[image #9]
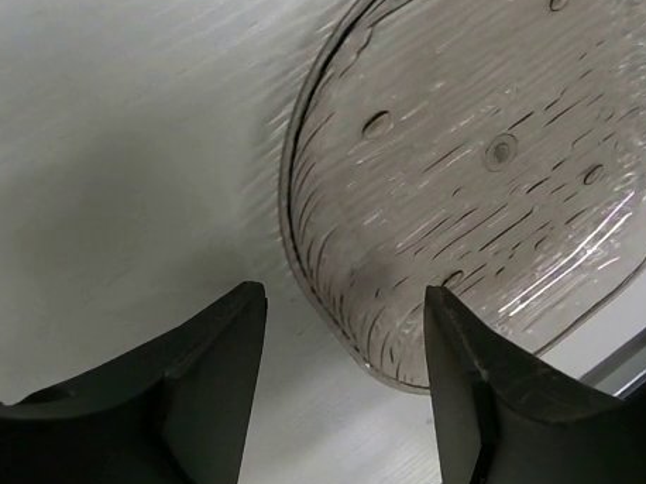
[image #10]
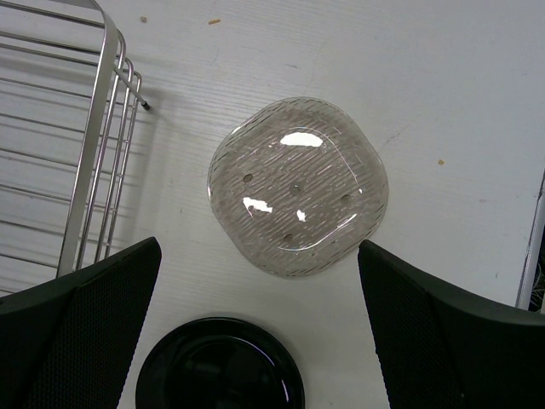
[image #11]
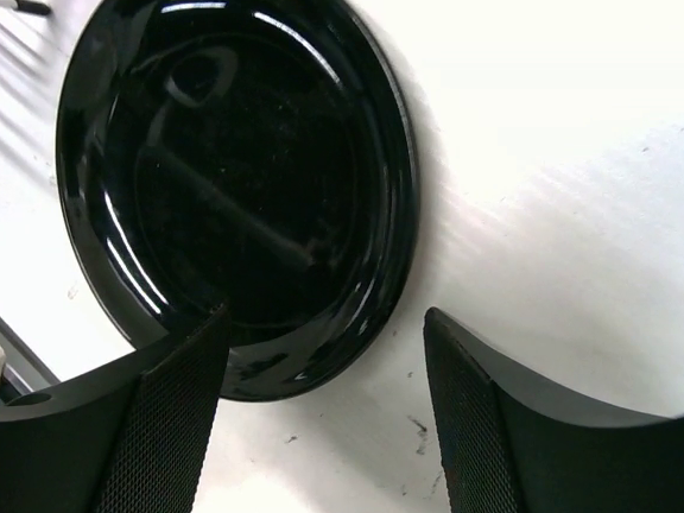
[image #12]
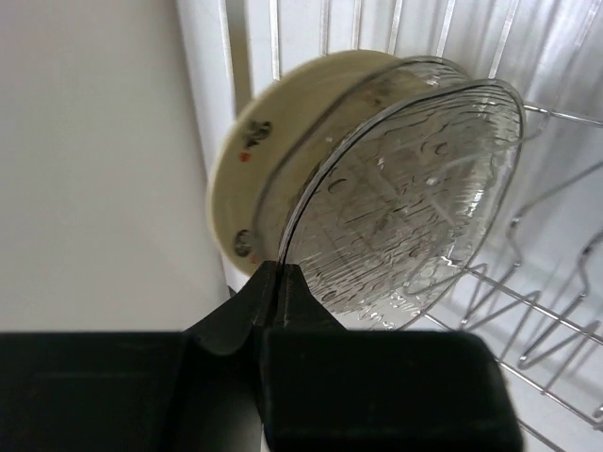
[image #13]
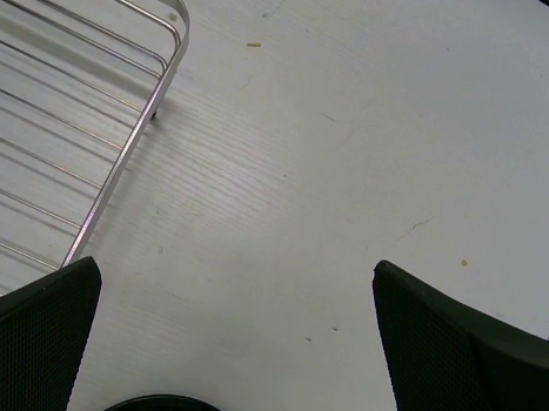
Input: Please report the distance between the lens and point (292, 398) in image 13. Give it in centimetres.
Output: About 33.7 cm from the camera.
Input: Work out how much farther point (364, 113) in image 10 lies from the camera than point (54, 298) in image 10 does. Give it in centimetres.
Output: Close to 22.5 cm.
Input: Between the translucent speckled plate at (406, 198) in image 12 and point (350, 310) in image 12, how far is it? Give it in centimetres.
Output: About 6.8 cm, straight-line.
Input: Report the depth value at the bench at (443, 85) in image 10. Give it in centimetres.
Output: I'd say 30.2 cm.
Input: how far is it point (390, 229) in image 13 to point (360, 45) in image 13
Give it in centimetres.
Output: About 15.4 cm, straight-line.
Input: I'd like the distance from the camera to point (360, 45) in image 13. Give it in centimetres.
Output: I'd say 38.7 cm.
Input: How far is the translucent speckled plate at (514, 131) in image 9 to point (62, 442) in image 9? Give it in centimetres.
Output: Straight line: 14.7 cm.
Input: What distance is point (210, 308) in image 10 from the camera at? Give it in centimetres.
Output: It's roughly 31.0 cm from the lens.
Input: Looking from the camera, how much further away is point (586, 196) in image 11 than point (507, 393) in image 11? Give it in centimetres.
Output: The gap is 4.6 cm.
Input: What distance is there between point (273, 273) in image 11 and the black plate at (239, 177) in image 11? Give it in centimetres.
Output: approx 3.6 cm
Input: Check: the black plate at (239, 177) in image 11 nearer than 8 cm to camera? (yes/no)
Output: no
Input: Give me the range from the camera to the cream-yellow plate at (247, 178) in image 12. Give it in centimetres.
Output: Somewhere near 19.8 cm.
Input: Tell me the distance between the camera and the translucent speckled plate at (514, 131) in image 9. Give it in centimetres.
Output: Depth: 16.4 cm.
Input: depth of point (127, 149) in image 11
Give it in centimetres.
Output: Looks like 17.7 cm.
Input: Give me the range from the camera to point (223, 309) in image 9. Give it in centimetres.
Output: Its depth is about 12.3 cm.
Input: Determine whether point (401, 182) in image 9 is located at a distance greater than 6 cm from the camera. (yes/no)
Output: yes
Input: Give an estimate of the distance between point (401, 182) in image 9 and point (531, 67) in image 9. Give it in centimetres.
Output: 5.0 cm
